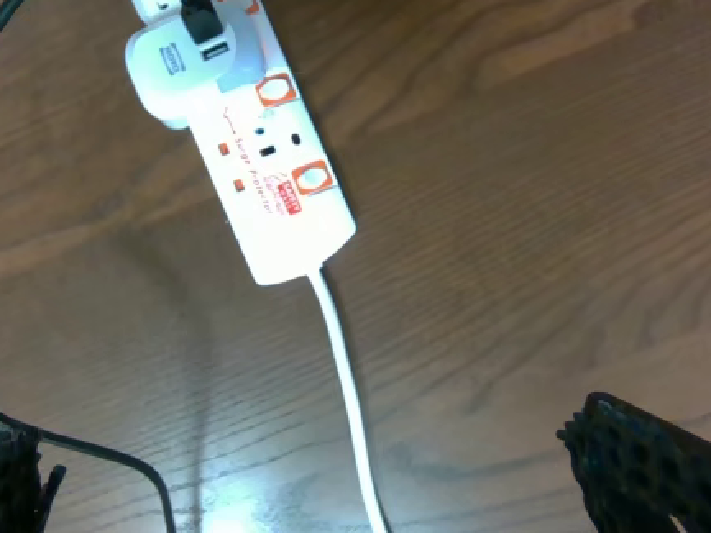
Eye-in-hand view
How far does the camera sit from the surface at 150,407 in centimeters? 31.2
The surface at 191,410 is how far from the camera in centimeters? 31.5
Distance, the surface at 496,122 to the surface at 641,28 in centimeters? 10.1
